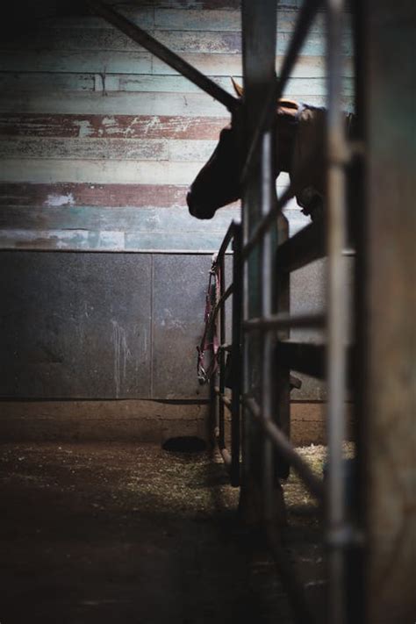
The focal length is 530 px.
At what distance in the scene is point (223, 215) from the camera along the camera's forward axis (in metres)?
4.41

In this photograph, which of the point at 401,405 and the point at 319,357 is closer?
the point at 401,405

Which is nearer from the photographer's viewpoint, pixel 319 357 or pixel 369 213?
pixel 369 213

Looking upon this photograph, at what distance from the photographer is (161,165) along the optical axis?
4414 millimetres

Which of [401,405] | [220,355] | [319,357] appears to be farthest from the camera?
[220,355]

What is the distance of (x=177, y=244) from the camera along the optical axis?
4.37m

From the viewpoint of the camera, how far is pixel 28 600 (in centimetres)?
153

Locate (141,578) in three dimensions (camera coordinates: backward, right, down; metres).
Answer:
(-1.68, -0.21, 0.84)

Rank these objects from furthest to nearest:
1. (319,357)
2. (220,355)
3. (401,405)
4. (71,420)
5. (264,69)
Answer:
(71,420) > (220,355) > (264,69) > (319,357) > (401,405)

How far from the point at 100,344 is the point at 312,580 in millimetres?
2944

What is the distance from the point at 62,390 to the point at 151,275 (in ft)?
3.83

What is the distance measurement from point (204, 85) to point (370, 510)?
6.36 feet

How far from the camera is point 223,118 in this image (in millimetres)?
4496

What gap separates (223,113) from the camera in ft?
14.8

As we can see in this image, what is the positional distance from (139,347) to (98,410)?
60 centimetres

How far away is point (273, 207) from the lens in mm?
1371

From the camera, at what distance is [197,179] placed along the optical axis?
9.00ft

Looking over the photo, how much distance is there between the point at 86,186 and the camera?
4.38m

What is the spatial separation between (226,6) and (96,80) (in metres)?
1.29

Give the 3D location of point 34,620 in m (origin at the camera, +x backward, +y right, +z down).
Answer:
(-1.42, -0.46, 0.82)

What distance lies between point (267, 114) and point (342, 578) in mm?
1151

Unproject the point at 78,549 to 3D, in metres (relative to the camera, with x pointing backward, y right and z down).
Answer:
(-1.93, -0.47, 0.86)

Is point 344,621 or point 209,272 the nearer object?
point 344,621
